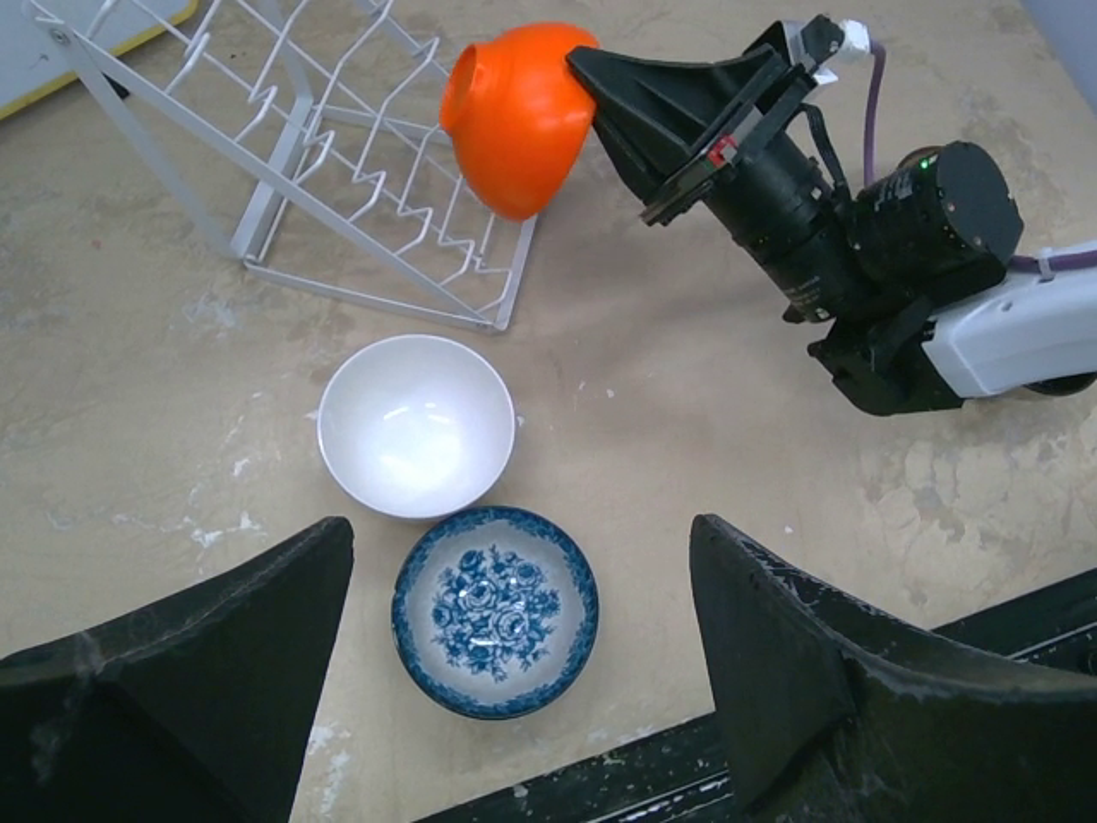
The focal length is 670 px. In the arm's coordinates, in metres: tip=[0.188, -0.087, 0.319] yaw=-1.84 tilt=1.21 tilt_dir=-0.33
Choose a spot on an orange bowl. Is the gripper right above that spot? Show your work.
Orange bowl: at (516, 115)
Where the gripper would land: (471, 627)
Offset right in the picture: about 0.006 m
Offset up in the picture: about 0.234 m
Picture right, in the arm's axes = (cos(yaw), sin(yaw)) = (cos(-1.84), sin(-1.84)) = (-0.266, -0.964)
Picture up, in the arm's axes = (-sin(yaw), cos(yaw)) = (0.964, -0.266)
Move = offset right * picture right + offset up * picture up = 0.006 * (-0.266, -0.964) + 0.234 * (0.964, -0.266) = (0.224, -0.068) m
Target = tip + move = (0.188, -0.087) + (0.224, -0.068) = (0.412, -0.155) m
Length of the move = sqrt(0.224^2 + (-0.068)^2) = 0.234 m
Lined up (within 0.02 m)? 0.234 >= 0.02, so no
